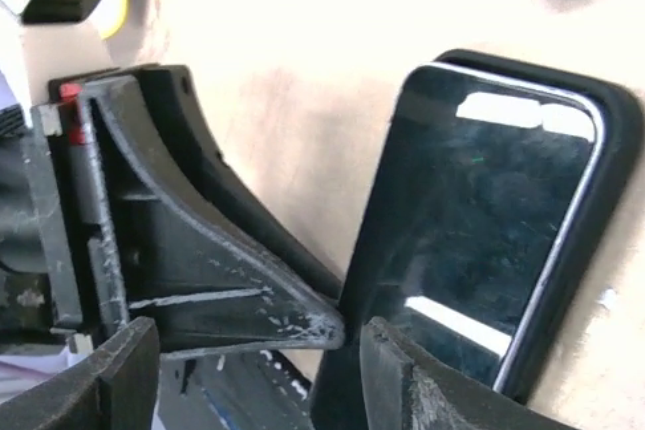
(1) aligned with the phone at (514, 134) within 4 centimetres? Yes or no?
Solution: No
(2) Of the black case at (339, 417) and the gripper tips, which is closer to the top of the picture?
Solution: The gripper tips
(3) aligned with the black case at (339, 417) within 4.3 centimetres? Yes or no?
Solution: No
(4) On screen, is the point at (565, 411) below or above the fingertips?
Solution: Below
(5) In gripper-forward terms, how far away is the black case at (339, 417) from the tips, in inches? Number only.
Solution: 0.7
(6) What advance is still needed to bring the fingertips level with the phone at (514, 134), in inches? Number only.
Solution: 1.8
